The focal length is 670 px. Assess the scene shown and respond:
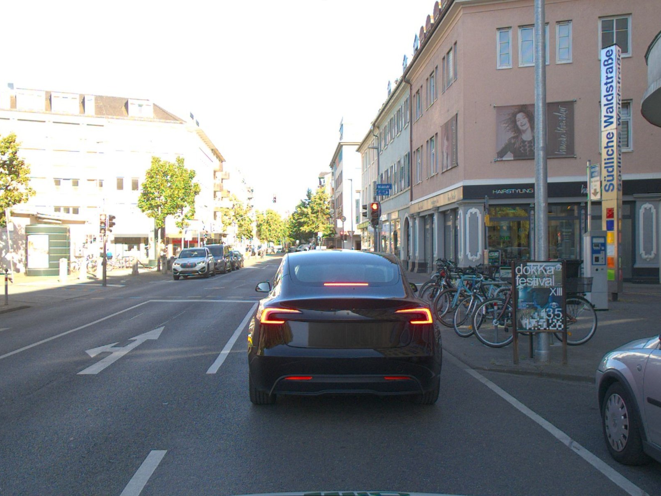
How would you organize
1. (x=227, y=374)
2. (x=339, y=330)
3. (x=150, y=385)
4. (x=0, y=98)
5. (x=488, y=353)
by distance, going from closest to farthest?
(x=339, y=330), (x=150, y=385), (x=227, y=374), (x=488, y=353), (x=0, y=98)

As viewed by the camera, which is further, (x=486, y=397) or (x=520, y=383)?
(x=520, y=383)

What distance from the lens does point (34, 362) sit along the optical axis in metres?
9.12

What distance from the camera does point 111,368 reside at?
838cm

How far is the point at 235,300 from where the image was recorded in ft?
61.1

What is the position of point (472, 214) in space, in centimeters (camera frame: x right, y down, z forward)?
(581, -129, 2729)

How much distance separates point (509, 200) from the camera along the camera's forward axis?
2695cm

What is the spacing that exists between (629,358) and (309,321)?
8.27 ft

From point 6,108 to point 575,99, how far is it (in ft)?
227

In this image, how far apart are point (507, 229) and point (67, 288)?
19.6m

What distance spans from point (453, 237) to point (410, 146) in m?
11.8

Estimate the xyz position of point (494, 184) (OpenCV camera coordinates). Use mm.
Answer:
(6625, -2424, 27019)

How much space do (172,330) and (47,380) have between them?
459 cm

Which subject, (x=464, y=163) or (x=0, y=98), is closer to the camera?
(x=464, y=163)

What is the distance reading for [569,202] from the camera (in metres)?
26.5

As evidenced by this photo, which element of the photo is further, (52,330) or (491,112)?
(491,112)

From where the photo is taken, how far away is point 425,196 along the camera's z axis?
116ft

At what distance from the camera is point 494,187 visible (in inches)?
1063

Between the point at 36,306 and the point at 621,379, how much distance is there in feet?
58.5

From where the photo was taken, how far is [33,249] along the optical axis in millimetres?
35866

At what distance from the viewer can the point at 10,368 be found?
28.1 ft

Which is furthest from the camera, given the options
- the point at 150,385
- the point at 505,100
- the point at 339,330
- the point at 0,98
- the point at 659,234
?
the point at 0,98

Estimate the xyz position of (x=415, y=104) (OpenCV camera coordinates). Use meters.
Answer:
(4.96, -7.99, 38.97)
